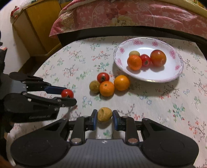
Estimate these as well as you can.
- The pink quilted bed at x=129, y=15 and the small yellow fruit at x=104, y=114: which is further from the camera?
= pink quilted bed
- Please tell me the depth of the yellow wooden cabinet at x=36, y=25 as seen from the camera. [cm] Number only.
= 49.6
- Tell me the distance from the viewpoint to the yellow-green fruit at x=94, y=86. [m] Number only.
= 0.201
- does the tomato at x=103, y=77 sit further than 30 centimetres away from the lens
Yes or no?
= No
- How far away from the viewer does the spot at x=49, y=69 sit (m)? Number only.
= 0.311
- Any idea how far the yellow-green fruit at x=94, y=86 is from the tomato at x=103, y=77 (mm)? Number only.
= 27
